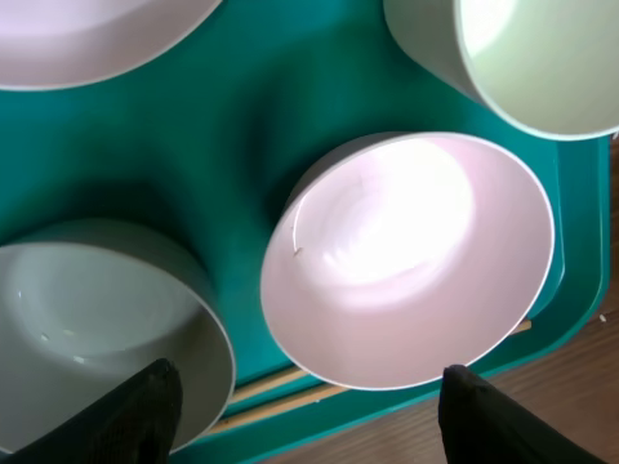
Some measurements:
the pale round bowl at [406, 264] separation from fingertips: 0.132 m
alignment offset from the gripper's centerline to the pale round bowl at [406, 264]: right by 0.049 m, down by 0.038 m
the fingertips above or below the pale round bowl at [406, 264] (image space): below
